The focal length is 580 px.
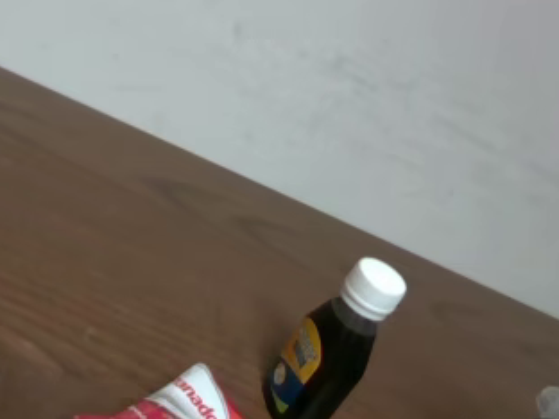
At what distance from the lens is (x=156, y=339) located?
0.36 m

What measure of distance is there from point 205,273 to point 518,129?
0.35 metres

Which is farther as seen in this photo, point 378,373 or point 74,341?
point 378,373

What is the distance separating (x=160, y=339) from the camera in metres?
0.36

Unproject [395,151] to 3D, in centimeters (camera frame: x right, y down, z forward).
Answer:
(11.5, -5.8, 60.8)

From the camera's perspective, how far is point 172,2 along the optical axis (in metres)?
0.55

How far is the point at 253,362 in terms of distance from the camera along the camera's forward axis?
381mm

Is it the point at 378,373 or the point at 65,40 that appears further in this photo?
the point at 65,40

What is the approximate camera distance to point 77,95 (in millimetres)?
587

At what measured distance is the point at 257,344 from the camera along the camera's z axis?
0.40 meters

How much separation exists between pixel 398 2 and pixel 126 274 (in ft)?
1.14

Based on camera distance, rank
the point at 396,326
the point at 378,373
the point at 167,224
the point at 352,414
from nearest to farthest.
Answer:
the point at 352,414 → the point at 378,373 → the point at 167,224 → the point at 396,326

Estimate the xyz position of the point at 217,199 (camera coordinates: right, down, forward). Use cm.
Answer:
(-6.0, -0.9, 55.0)

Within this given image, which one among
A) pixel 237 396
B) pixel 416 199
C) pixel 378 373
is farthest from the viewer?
pixel 416 199

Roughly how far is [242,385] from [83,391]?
0.338ft

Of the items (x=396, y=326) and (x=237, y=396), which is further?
(x=396, y=326)

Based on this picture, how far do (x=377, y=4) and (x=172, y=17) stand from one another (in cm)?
18.8

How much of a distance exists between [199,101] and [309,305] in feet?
0.80

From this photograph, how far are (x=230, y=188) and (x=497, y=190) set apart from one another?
277 mm

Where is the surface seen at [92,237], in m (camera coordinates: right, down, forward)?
(-0.137, 0.020, 0.413)

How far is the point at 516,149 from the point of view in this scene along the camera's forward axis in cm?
60.5

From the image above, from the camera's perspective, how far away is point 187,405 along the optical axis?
0.896 feet

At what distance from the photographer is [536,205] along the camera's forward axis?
24.87 inches
